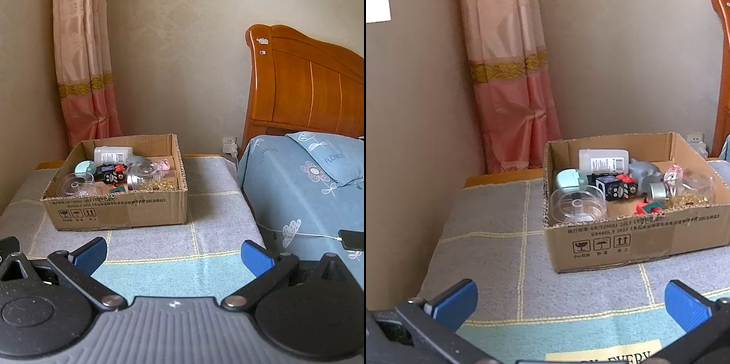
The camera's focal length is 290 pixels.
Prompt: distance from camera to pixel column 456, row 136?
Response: Looks like 71.1 centimeters.

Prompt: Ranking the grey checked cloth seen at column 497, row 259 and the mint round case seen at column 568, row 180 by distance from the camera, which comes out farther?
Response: It's the mint round case.

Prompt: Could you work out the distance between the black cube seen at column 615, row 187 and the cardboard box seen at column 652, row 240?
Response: My estimate is 11.5 centimeters.

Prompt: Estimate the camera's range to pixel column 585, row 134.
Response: Roughly 121.4 centimeters.

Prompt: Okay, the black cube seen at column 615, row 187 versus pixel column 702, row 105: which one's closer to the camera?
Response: the black cube seen at column 615, row 187

